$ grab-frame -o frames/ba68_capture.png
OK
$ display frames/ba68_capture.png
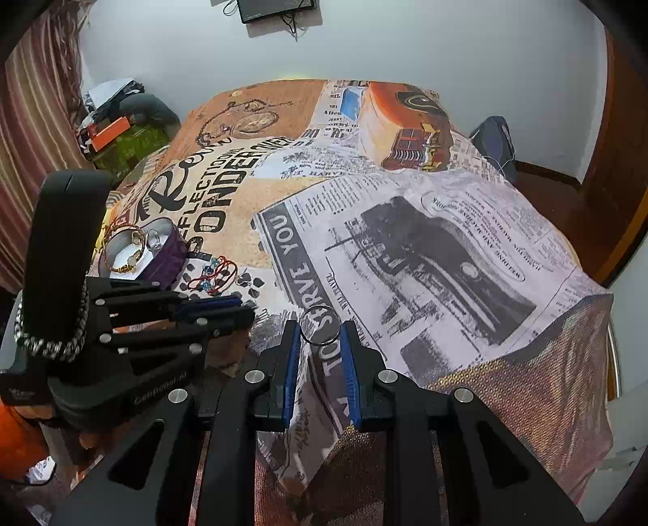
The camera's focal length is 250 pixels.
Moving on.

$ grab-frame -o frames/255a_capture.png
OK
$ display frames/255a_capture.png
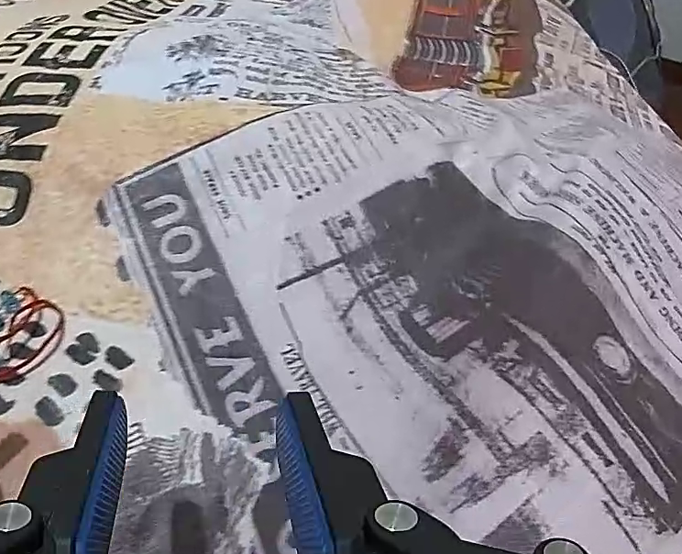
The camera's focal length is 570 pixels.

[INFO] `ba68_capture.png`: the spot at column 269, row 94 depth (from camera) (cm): 61
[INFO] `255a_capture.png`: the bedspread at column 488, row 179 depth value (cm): 23
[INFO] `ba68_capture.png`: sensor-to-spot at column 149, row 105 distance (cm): 110
